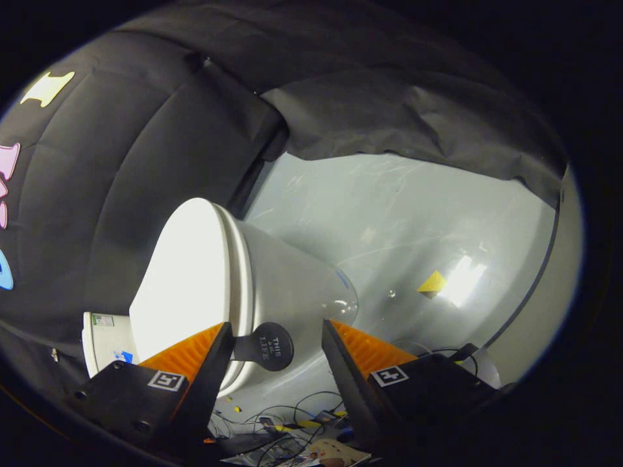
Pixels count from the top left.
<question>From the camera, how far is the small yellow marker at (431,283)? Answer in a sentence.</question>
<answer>The small yellow marker at (431,283) sits 33.0 centimeters from the camera.</answer>
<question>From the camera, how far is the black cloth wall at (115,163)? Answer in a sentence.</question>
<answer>The black cloth wall at (115,163) sits 38.8 centimeters from the camera.</answer>
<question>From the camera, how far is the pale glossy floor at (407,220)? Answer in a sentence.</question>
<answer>The pale glossy floor at (407,220) sits 40.7 centimeters from the camera.</answer>
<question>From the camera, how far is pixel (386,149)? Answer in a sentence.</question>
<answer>Pixel (386,149) sits 51.5 centimeters from the camera.</answer>
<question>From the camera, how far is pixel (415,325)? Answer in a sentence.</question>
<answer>Pixel (415,325) sits 31.4 centimeters from the camera.</answer>
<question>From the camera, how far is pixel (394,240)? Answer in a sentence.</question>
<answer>Pixel (394,240) sits 40.6 centimeters from the camera.</answer>
